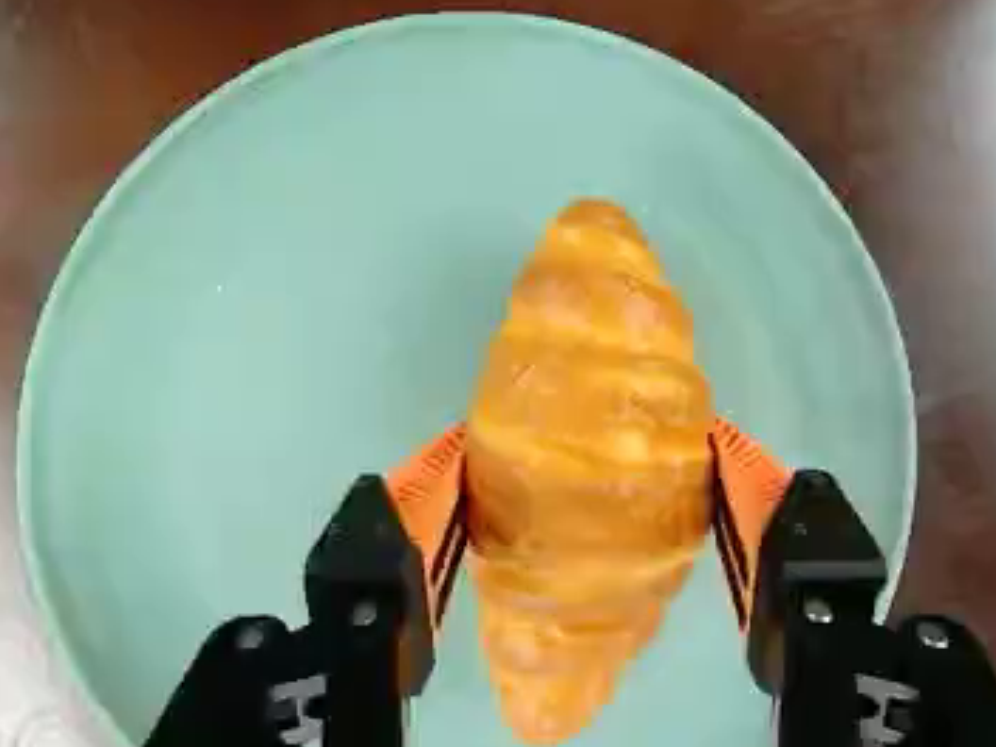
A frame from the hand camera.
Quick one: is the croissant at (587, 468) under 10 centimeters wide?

Yes

